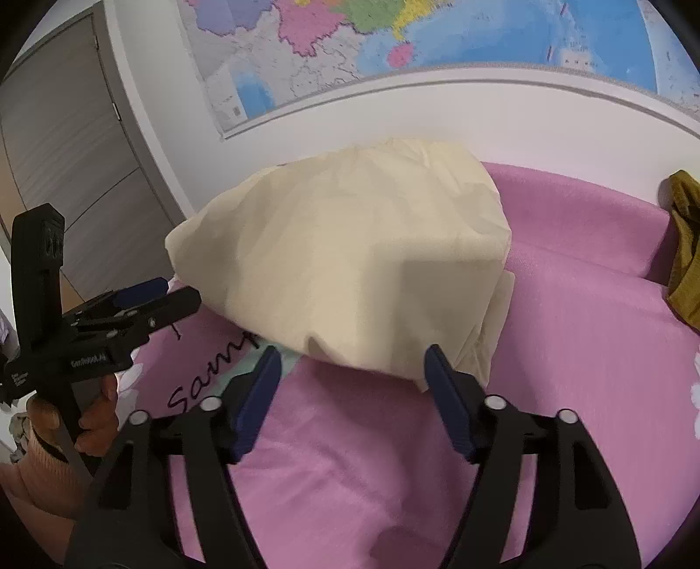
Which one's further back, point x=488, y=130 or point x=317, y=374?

Point x=488, y=130

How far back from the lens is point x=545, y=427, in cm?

Approx. 6.0 cm

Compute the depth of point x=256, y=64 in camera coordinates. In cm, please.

Approx. 28.2 cm

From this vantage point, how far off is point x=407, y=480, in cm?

Approx. 10.0 cm

